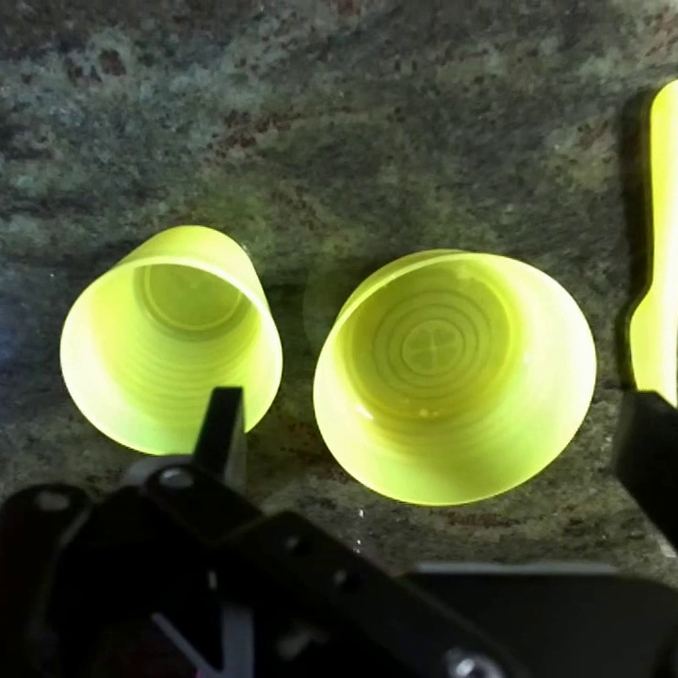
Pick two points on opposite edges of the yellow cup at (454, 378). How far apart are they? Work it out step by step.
Actual span ≈ 11.8 cm
Opposite edges: (438, 505), (471, 252)
Span in the image = √((471 − 438)² + (505 − 252)²) = 255 px
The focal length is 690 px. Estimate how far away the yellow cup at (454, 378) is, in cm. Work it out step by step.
Distance = focal length × actual span ÷ span in the image = 690 × 11.8 ÷ 255 = 31.9 cm
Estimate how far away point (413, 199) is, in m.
0.308
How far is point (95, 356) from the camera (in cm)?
27.3
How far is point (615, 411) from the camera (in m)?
0.359
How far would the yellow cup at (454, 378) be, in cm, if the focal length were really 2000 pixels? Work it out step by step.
Distance = focal length × actual span ÷ span in the image = 2000 × 11.8 ÷ 255 = 92.5 cm
